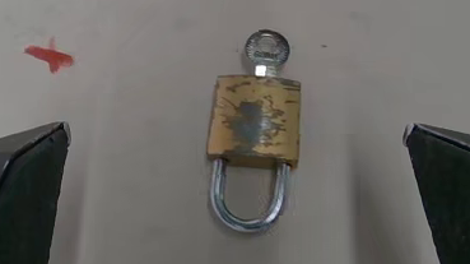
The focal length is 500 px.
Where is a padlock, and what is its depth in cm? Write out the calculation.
Location: (255, 112)
Edge pixels: (210, 129), (299, 132)
Size in the image = sqrt((299 - 210)^2 + (132 - 129)^2) = 89 px
True size ≈ 2.2 cm
Distance = focal length * true size / size in the image = 500 * 2.2 / 89 = 12.4 cm
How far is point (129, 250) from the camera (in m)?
0.122
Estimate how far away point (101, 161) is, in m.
0.132
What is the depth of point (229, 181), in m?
0.127
